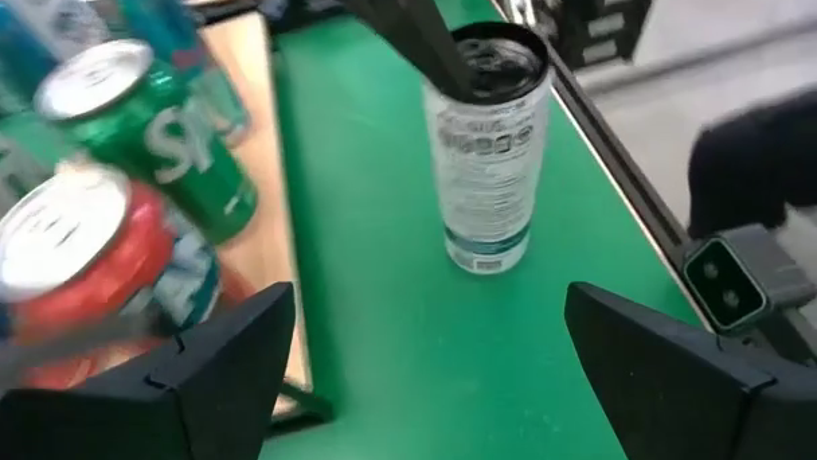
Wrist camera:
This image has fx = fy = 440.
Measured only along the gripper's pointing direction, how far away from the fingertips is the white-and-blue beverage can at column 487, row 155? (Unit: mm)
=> Approx. 105mm.
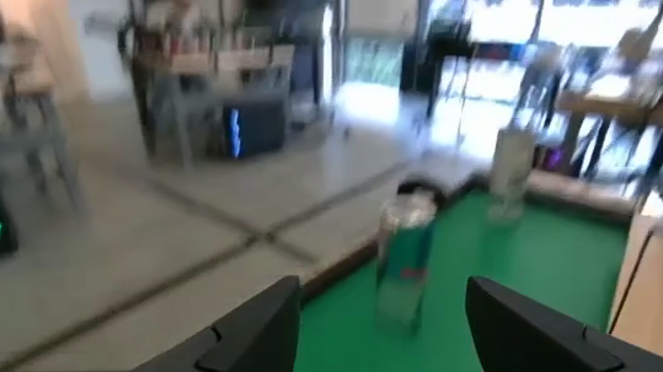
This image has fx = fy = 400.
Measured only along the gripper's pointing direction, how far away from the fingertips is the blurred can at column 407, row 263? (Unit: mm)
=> Approx. 245mm.
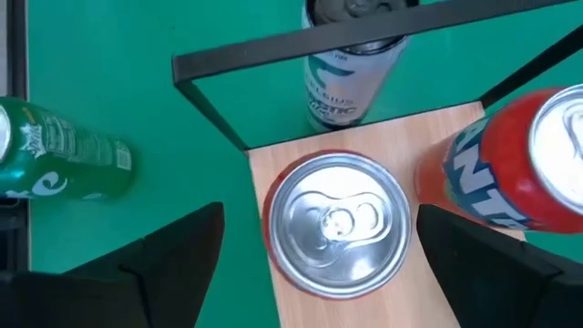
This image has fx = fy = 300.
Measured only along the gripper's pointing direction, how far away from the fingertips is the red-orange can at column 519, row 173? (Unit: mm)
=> Approx. 14mm.
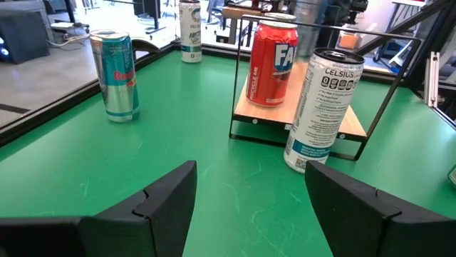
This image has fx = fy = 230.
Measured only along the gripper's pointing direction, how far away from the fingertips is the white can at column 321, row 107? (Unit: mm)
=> Approx. 155mm.
